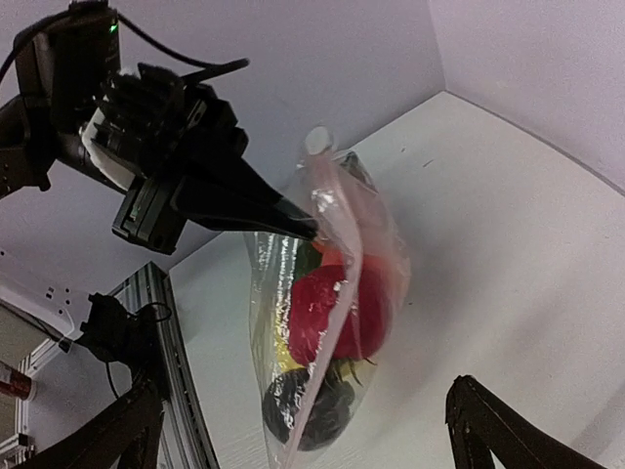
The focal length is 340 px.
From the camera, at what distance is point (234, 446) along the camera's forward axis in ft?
1.243

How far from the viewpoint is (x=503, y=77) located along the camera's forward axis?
1.623 feet

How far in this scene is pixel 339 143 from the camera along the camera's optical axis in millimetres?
655

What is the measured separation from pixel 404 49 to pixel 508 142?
273 millimetres

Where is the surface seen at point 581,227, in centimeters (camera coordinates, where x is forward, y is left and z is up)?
(36.1, -38.7, 1.1)

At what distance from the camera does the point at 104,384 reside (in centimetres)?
51.9

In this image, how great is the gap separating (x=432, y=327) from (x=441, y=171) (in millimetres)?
271

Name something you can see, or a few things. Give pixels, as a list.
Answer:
- bag (328, 322)

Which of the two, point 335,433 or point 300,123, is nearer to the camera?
point 335,433

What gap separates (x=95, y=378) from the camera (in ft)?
1.761

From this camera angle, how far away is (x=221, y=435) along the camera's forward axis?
395 millimetres

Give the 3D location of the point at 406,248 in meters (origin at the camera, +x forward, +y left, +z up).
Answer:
(0.465, -0.145, -0.019)

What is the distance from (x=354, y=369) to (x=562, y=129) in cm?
53.3

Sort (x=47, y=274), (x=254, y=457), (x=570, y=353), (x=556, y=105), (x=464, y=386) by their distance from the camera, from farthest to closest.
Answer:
(x=47, y=274) → (x=556, y=105) → (x=254, y=457) → (x=570, y=353) → (x=464, y=386)

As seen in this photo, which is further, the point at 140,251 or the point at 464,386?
the point at 140,251

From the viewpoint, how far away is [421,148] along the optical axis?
22.60 inches

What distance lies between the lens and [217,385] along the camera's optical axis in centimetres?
44.6

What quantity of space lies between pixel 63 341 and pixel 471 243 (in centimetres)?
84.3
